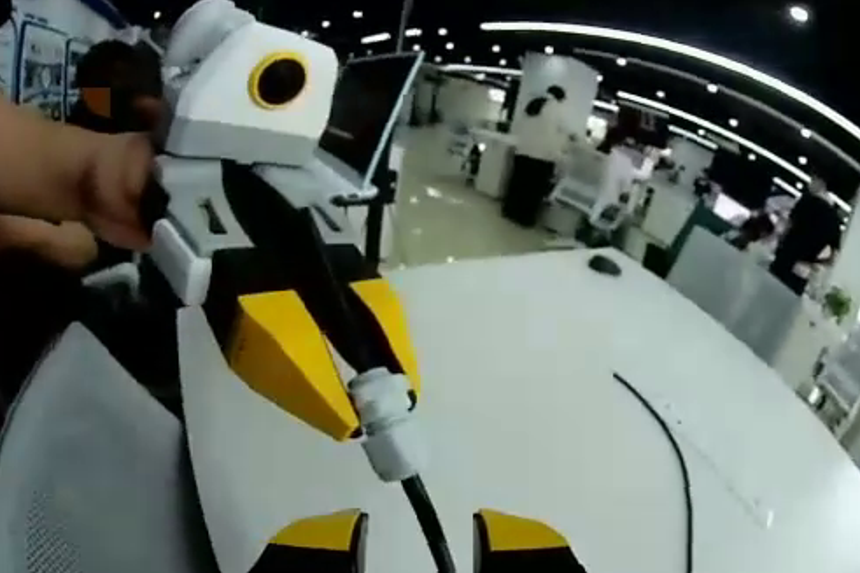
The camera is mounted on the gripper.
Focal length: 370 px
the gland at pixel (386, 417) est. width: 1.6 centimetres
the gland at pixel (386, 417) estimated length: 3.3 centimetres
